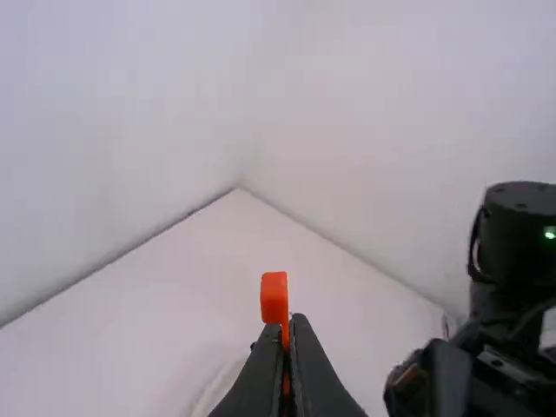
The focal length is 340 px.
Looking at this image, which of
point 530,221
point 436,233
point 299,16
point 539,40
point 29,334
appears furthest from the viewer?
point 436,233

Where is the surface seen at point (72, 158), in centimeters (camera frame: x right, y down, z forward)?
(-26.5, -6.6, 41.8)

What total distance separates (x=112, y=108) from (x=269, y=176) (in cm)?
57.9

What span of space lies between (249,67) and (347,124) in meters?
0.287

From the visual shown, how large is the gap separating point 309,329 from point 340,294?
2.448 feet

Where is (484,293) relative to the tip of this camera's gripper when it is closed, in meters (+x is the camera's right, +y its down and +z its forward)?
(0.150, 0.027, 0.159)

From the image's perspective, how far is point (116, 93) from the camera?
17.03 inches

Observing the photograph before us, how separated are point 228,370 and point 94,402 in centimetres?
16.5

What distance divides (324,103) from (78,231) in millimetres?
626

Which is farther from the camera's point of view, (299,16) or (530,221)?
(299,16)

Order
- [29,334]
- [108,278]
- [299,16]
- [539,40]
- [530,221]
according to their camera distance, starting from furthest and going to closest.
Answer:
[299,16]
[539,40]
[108,278]
[29,334]
[530,221]

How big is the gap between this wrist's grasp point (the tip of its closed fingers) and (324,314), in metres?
0.646

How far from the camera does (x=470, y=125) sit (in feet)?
2.540

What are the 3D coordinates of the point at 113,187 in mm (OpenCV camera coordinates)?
(-261, -37, 511)

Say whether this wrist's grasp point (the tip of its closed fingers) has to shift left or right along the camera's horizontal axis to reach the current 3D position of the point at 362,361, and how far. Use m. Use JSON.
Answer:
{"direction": "right", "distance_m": 0.146}

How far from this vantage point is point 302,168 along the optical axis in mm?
944

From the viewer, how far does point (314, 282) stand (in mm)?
792

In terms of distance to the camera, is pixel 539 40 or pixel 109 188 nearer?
pixel 109 188

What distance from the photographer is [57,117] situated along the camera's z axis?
372 millimetres

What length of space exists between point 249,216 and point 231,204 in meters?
0.063

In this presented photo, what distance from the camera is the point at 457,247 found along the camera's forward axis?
87.3 cm

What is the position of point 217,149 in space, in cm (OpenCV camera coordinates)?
(-15.5, -14.1, 77.3)

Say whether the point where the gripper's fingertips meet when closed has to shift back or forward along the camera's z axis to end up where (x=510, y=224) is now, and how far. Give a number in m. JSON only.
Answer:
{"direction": "forward", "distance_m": 0.127}

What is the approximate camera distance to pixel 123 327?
0.498 m

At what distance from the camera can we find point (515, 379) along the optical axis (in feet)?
0.612

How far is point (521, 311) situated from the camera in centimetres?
22.7
